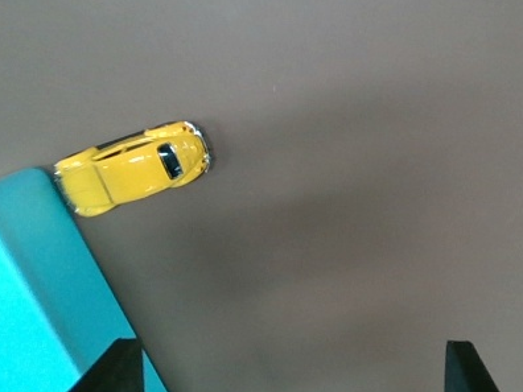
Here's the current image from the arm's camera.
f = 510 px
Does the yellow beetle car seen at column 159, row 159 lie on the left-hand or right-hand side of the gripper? Left
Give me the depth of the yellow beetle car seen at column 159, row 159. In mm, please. About 362mm
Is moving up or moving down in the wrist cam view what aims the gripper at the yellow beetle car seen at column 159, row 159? Up
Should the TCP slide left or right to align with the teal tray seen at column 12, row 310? Left
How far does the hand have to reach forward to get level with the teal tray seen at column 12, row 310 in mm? About 239mm
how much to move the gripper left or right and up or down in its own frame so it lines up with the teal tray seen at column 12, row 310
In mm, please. Left by 246mm / down by 82mm
